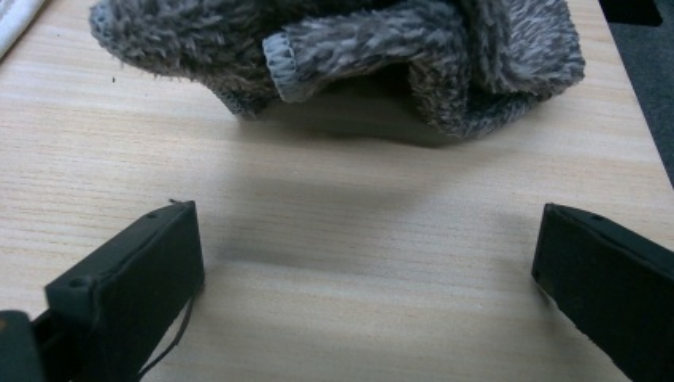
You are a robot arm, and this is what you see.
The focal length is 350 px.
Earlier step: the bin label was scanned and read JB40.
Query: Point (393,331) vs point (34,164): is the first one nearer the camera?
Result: yes
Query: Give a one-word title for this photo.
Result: Cloth
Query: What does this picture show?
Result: A crumpled, fuzzy grey cloth lies on a light wood-grain table, with two dark gripper fingers in the foreground.
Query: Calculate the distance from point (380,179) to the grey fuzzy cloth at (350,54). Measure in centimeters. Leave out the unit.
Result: 4.8
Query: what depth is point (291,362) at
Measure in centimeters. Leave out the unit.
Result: 9.0
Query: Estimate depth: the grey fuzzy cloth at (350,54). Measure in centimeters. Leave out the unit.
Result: 7.6
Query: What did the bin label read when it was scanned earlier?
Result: The bin label read JB40.
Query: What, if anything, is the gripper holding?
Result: Nothing, it's open and empty.
